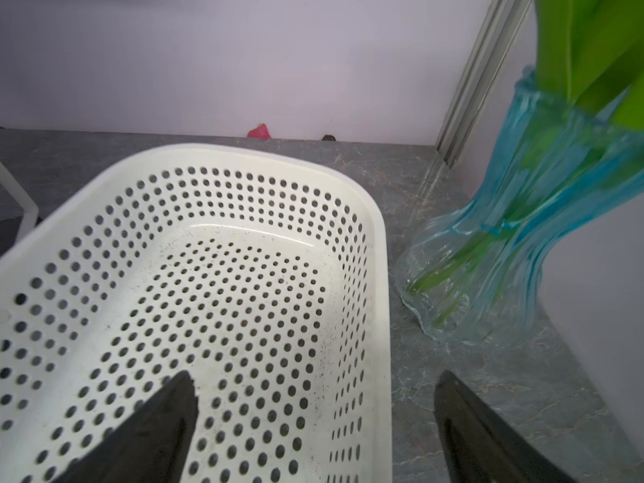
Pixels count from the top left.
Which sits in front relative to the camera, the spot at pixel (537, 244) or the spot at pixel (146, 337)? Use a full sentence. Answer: Comparing how far the spot at pixel (537, 244) and the spot at pixel (146, 337) are from the camera, the nearer is the spot at pixel (537, 244).
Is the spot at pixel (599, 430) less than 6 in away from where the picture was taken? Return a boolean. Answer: false
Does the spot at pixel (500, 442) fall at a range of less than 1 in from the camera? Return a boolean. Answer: false
